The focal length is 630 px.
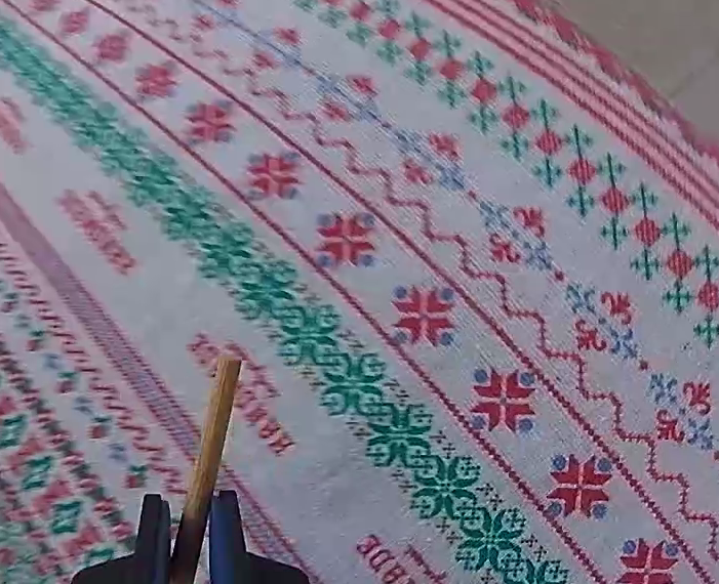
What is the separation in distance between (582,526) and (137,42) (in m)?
0.201

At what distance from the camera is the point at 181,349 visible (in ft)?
0.564

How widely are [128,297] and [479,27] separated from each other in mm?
132

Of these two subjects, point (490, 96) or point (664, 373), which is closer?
point (664, 373)

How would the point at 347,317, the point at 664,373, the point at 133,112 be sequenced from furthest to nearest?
the point at 133,112
the point at 347,317
the point at 664,373

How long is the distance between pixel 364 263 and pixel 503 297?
0.121 ft

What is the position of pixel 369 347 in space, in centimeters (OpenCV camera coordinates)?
(0.3, 1.4, 16.1)

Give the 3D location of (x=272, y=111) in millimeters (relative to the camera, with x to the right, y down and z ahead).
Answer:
(-24, -53, 181)

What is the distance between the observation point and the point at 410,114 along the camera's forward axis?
0.171 m

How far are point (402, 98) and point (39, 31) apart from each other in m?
0.152

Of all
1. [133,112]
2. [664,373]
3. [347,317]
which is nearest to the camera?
[664,373]

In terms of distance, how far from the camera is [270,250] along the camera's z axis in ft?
0.565

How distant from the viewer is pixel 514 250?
0.157 metres

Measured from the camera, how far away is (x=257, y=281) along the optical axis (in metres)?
0.171

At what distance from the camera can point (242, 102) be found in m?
0.184

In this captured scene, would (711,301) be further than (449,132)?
No

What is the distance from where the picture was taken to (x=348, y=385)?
0.525ft

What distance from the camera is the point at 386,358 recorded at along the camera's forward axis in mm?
159

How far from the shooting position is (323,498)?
0.155 metres

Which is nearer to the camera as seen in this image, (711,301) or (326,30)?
(711,301)

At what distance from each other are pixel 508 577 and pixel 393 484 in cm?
3.8

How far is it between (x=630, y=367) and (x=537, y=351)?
2.4 centimetres

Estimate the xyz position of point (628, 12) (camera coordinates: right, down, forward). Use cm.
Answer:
(22.6, -22.0, 43.8)
